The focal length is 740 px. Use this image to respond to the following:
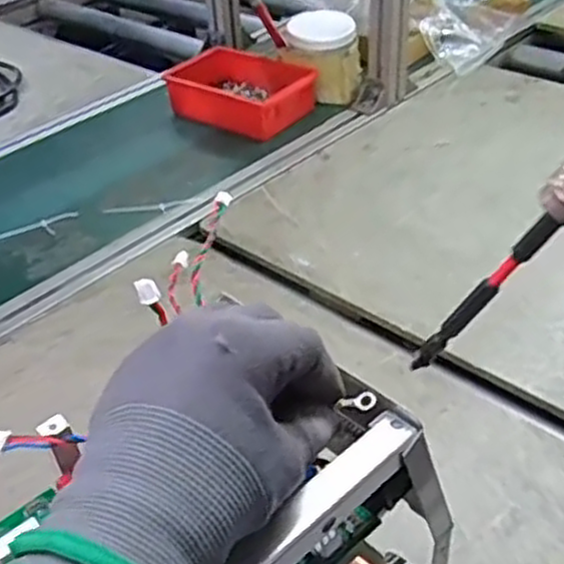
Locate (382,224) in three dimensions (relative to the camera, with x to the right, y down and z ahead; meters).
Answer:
(0.114, -0.065, 0.850)

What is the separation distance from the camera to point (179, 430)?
0.24 meters

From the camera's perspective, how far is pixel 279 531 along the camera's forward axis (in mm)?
278

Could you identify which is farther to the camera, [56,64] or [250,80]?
[56,64]

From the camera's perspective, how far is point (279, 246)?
83.5 cm

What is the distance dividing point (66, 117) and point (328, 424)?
3.006 ft

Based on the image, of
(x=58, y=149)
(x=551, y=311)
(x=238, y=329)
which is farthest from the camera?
(x=58, y=149)

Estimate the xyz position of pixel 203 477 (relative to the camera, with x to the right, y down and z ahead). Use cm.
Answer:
(-2.5, 6.2, 23.2)

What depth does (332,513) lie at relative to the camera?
289mm

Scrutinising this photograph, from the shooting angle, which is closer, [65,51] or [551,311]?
[551,311]

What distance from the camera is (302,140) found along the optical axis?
1.06 m

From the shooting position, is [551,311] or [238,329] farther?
[551,311]

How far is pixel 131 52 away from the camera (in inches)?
64.37

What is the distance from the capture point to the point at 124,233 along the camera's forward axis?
88.9cm

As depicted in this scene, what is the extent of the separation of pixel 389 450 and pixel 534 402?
37.3 cm

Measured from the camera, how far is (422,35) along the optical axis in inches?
47.71

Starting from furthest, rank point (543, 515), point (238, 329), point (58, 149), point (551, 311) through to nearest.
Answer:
1. point (58, 149)
2. point (551, 311)
3. point (543, 515)
4. point (238, 329)

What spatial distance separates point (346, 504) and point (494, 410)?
0.37 meters

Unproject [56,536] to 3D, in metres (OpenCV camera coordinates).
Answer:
(-0.067, 0.076, 0.217)

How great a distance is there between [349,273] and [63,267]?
1.078ft

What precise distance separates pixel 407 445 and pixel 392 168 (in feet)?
2.29

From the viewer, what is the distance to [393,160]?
3.216ft

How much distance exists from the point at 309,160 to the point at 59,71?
22.30 inches
